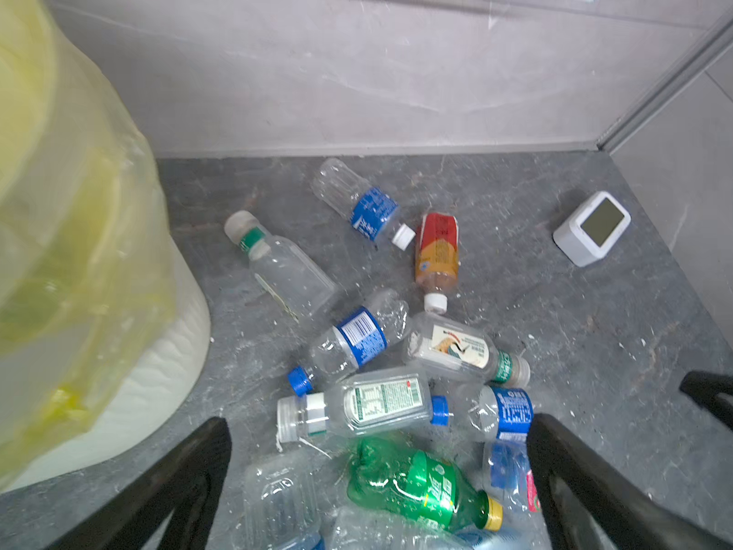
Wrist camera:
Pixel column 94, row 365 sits 17.0 centimeters from the camera.
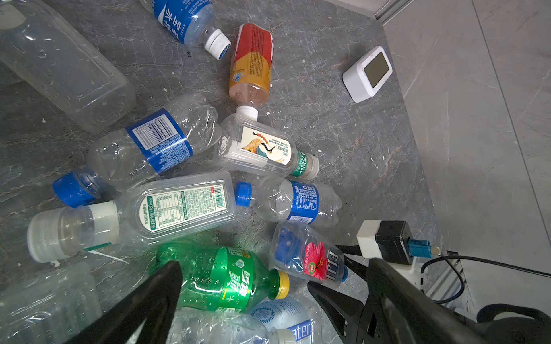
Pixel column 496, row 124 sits 47.5 centimeters from the camera.
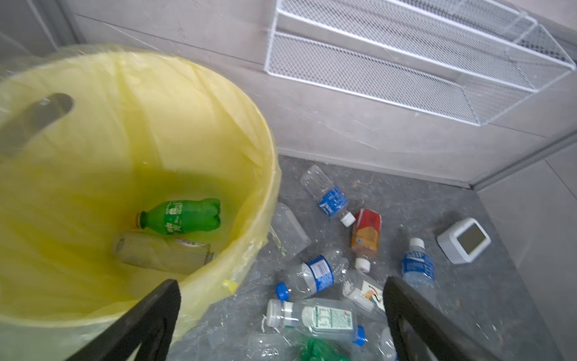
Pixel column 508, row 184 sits 73.3 centimeters from the camera.
